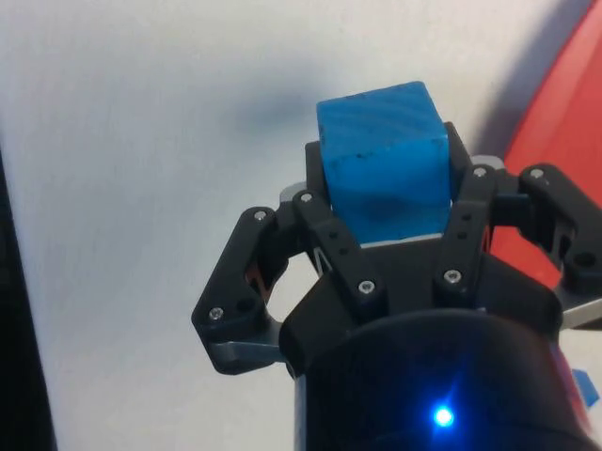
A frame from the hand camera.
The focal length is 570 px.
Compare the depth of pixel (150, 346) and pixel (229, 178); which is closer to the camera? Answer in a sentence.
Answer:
Pixel (229, 178) is the nearer one.
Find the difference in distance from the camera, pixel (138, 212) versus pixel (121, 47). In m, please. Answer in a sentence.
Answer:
Pixel (138, 212) is farther by 0.063 m.
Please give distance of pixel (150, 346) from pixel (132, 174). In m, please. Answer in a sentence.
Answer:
I'd say 0.155 m.
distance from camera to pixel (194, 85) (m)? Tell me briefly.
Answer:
Close to 0.328 m.
